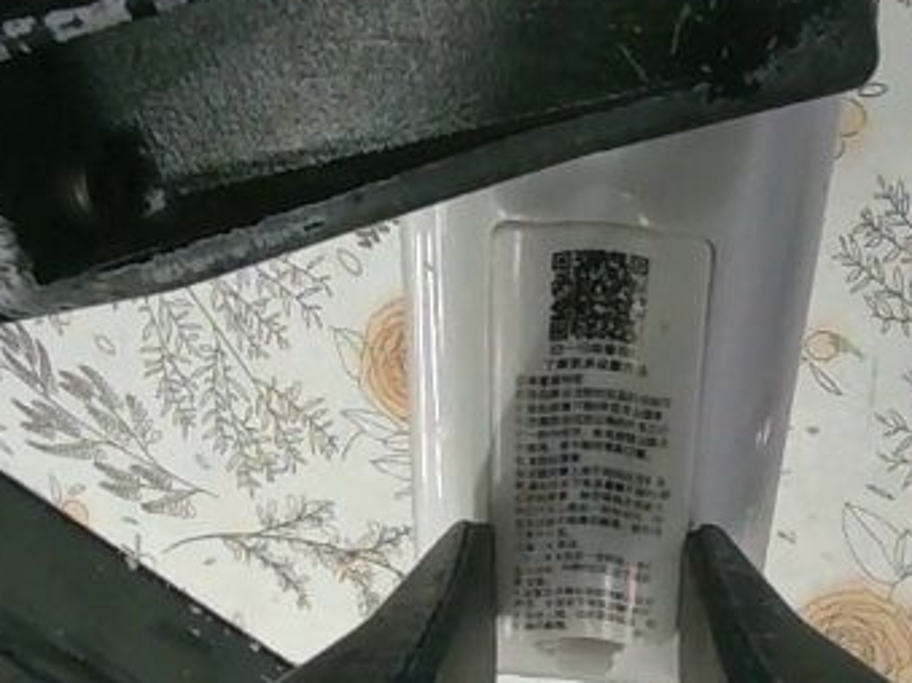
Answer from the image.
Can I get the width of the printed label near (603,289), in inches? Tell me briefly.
The printed label near (603,289) has a width of 0.9 inches.
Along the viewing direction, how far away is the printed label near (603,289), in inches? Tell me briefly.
Relative to the camera, the printed label near (603,289) sits at a depth of 5.1 inches.
